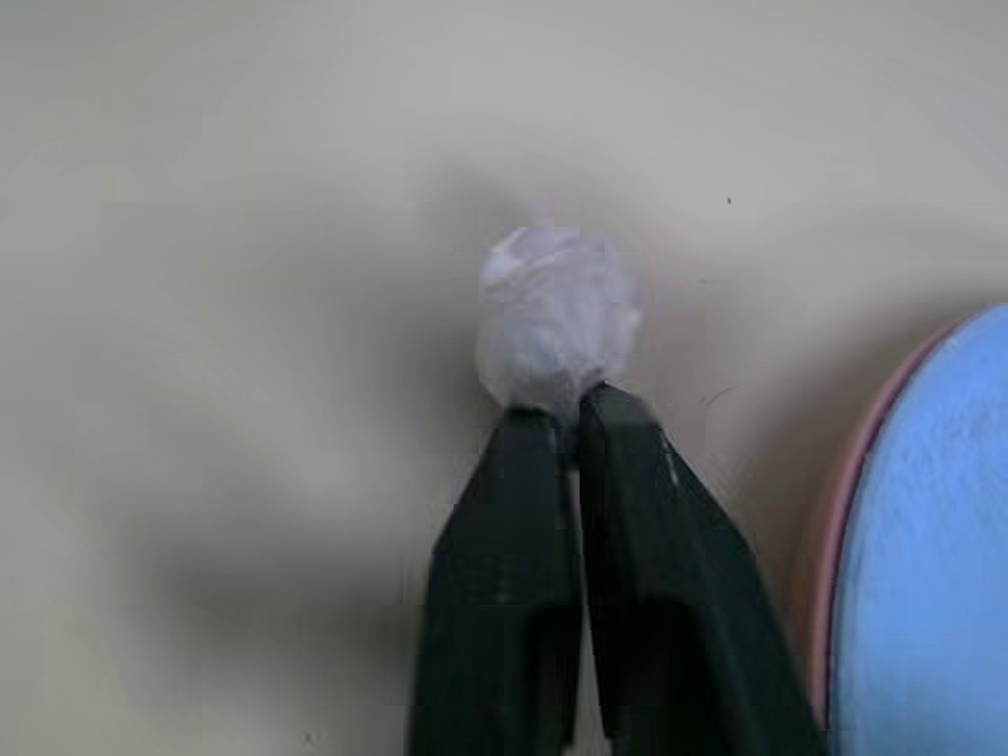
Tell me the distance between the camera and the small white wad. In metres, please. Round it. Number only.
0.09
